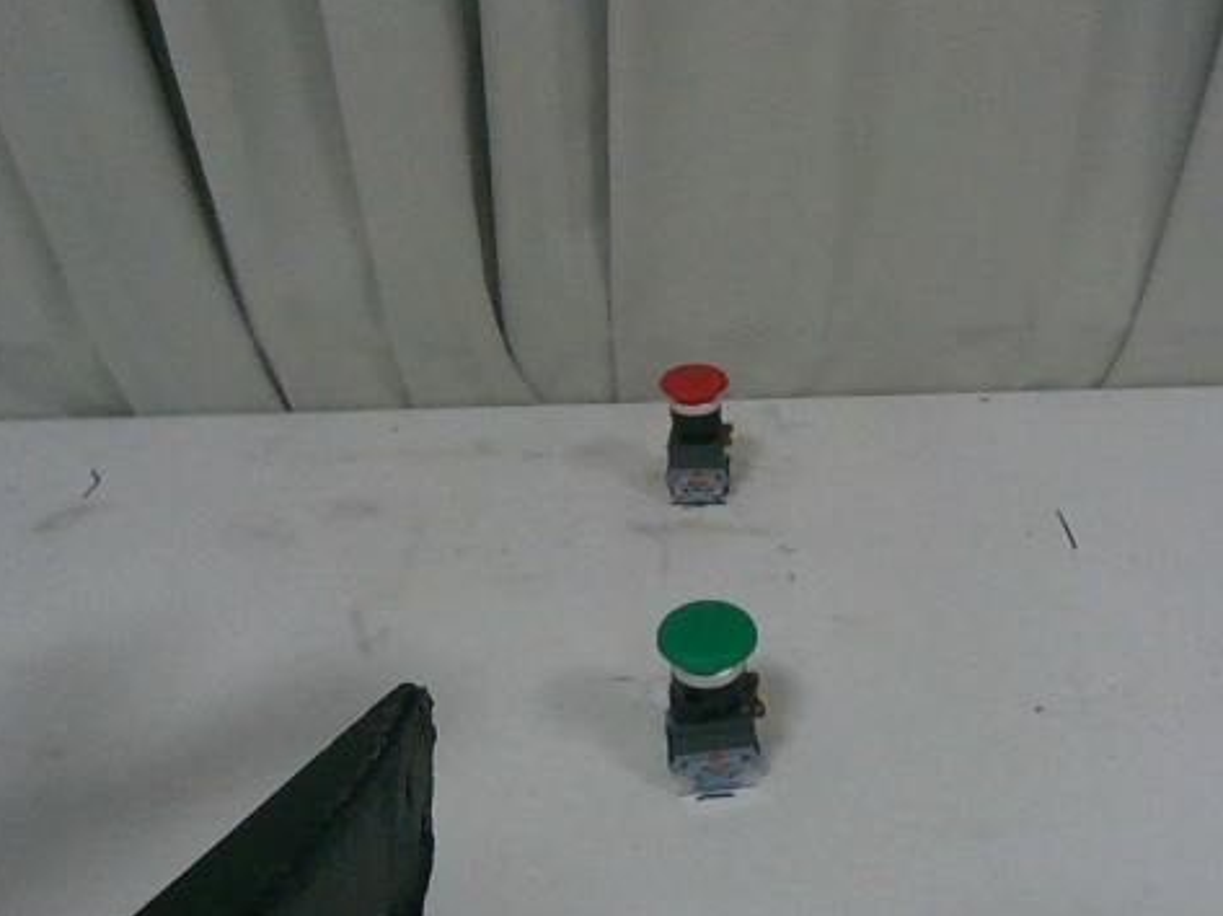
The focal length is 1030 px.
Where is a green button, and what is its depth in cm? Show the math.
Location: (704, 637)
Opposite edges: (663, 651), (751, 622)
Span in the image = sqrt((751 - 663)^2 + (651 - 622)^2) = 93 px
Actual span ≈ 3.6 cm
Depth = focal length * actual span / span in the image = 1030 * 3.6 / 93 = 39.9 cm
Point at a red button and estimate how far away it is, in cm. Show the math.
Location: (691, 381)
Opposite edges: (660, 384), (727, 384)
Span in the image = 727 - 660 = 67 px
Actual span ≈ 3.7 cm
Depth = focal length * actual span / span in the image = 1030 * 3.7 / 67 = 56.9 cm
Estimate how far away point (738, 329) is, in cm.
67.0
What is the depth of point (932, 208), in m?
0.62
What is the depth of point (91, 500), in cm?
62.6
